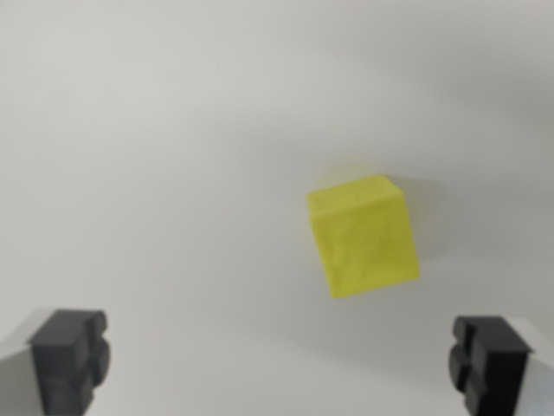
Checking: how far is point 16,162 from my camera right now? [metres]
Close to 0.293 m.
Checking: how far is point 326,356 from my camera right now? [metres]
Close to 0.329 m.
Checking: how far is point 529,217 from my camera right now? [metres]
Close to 0.299 m.
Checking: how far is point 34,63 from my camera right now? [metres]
Close to 0.277 m.
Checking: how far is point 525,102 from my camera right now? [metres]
Close to 0.279 m.
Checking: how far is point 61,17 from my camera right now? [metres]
Close to 0.270 m.
